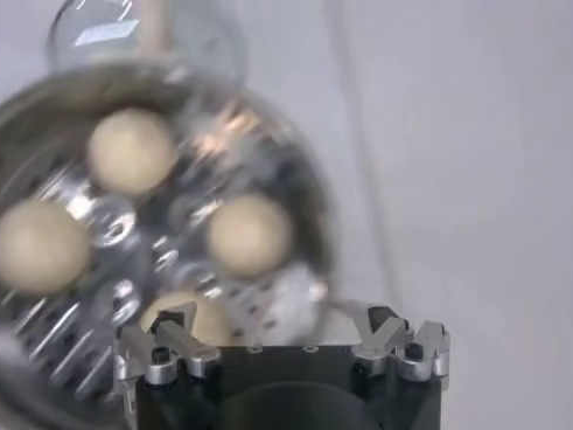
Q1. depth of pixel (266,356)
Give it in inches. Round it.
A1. about 6 inches

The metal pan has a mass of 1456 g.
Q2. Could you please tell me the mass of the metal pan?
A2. The mass of the metal pan is 1456 g.

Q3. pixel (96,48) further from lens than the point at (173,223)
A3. yes

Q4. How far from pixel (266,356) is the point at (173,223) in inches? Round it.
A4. about 9 inches

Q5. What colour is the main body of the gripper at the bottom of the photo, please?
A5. The main body of the gripper is black.

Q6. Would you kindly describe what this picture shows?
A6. A gripper is above a pale surface, near a shiny metal steamer-like pan with holes that holds several round, pale, bun-like items, with a clear glass object beside it.

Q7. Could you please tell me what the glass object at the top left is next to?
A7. It is next to the round metal pan.

